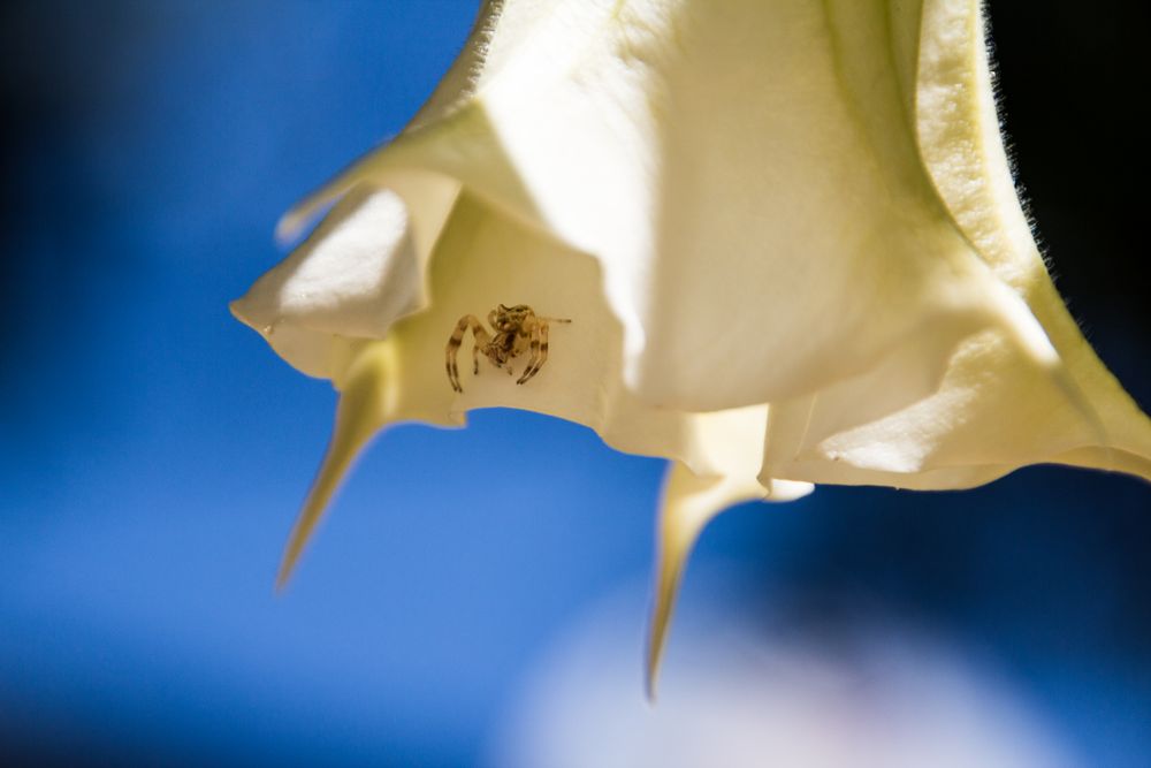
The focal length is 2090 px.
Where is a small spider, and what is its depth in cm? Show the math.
Position in the image: (503, 342)
Opposite edges: (447, 355), (570, 321)
Apparent size = sqrt((570 - 447)^2 + (355 - 321)^2) = 128 px
True size ≈ 1.7 cm
Depth = focal length * true size / apparent size = 2090 * 1.7 / 128 = 27.8 cm
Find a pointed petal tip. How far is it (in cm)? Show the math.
Position in the image: (341, 448)
Opposite edges: (279, 591), (380, 349)
Apparent size = sqrt((380 - 279)^2 + (591 - 349)^2) = 262 px
True size ≈ 3.2 cm
Depth = focal length * true size / apparent size = 2090 * 3.2 / 262 = 25.5 cm
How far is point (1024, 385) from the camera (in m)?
0.238
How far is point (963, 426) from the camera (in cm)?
24.4
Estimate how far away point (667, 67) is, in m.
0.255
